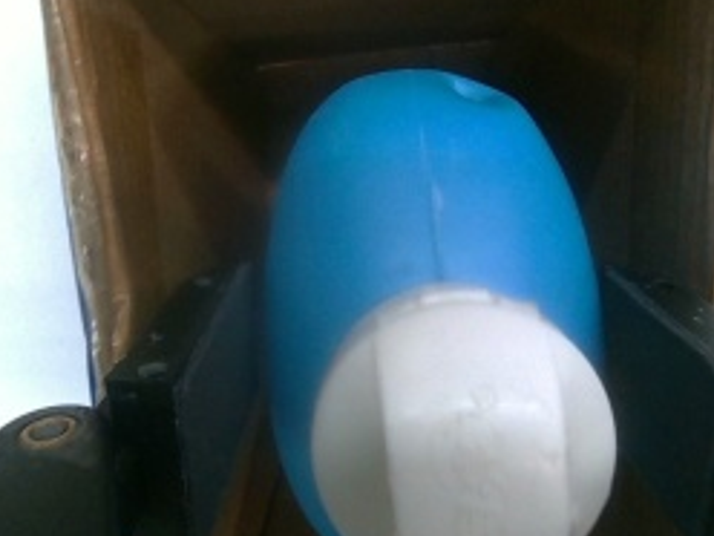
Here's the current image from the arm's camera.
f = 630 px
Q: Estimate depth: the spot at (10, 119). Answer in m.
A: 0.279
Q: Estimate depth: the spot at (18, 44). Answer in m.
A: 0.276
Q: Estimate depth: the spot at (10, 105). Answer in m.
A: 0.279
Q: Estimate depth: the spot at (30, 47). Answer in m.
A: 0.276
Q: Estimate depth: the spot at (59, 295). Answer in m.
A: 0.286
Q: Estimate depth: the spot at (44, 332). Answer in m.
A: 0.288
